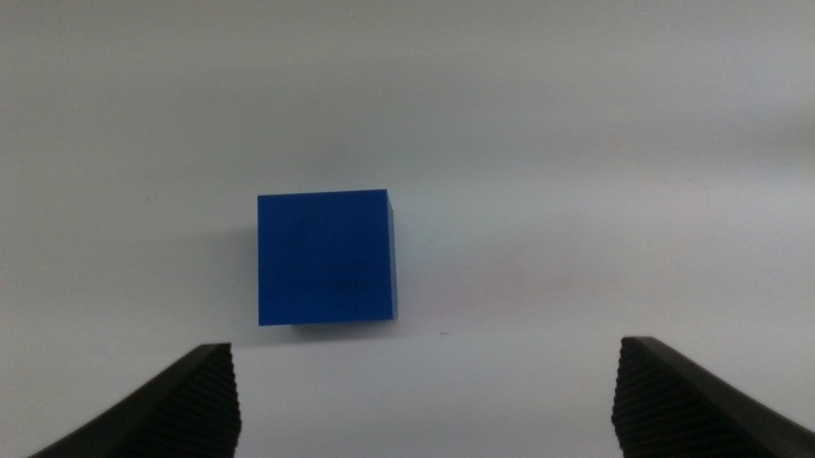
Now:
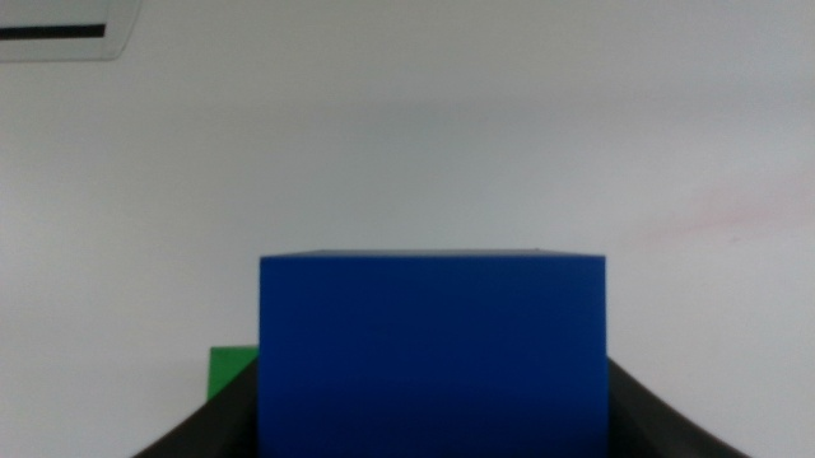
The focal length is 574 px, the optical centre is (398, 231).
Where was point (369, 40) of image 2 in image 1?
[24, 89]
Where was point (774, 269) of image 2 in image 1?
[504, 357]
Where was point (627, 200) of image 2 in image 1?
hidden
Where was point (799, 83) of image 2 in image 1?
[534, 132]
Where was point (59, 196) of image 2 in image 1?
out of view
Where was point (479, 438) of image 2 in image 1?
moved
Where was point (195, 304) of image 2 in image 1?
out of view
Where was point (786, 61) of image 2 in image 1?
[520, 106]
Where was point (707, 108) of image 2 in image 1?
[432, 167]
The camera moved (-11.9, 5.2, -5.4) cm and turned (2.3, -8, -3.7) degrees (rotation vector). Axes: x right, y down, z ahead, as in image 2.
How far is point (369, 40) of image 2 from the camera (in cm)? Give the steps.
Same point in image 1: (24, 89)
Lens distortion: small
Without the rotation = (24, 89) rotated by (-2.3, 8, 3.7) degrees = (140, 103)
Disparity in x = 140 - 369 = -229 px
Pixels from centre = 140 - 398 = -258 px
Depth = (focal length · move right - pixels from centre · move ahead) / disparity = (574 · (-11.9) - (-258) · (-5.4)) / (-229) = (-6830.6 - 1393.2) / (-229) = -8223.8 / (-229) = 35.9 cm
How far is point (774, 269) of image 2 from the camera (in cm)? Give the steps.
Same point in image 1: (504, 357)
Lens distortion: small
Without the rotation = (504, 357) rotated by (-2.3, 8, 3.7) degrees = (581, 396)
Disparity in x = 581 - 774 = -193 px
Pixels from centre = 581 - 398 = 183 px
Depth = (focal length · move right - pixels from centre · move ahead) / disparity = (574 · (-11.9) - 183 · (-5.4)) / (-193) = (-6830.6 - (-988.2)) / (-193) = -5842.4 / (-193) = 30.3 cm
